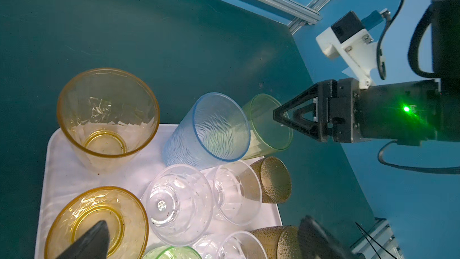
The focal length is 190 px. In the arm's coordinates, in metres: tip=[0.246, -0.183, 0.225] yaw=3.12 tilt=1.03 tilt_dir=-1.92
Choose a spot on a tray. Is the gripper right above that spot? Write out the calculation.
Tray: pixel (68, 179)
Going straight down, the gripper lands at: (141, 226)
Offset right in the picture: about -0.081 m
Offset up in the picture: about 0.050 m
Picture right, in the arm's axes = (cos(yaw), sin(yaw)) = (cos(3.12), sin(3.12)) = (-1.000, 0.022)
Picture up, in the arm's axes = (-sin(yaw), cos(yaw)) = (-0.022, -1.000)
Move = offset right * picture right + offset up * picture up = -0.081 * (-1.000, 0.022) + 0.050 * (-0.022, -1.000) = (0.080, -0.052) m
New position = tip + move = (0.246, -0.183) + (0.080, -0.052) = (0.326, -0.235) m
Distance to move = sqrt(0.080^2 + (-0.052)^2) = 0.095 m
Lined up (within 0.02 m)? 0.095 >= 0.02, so no
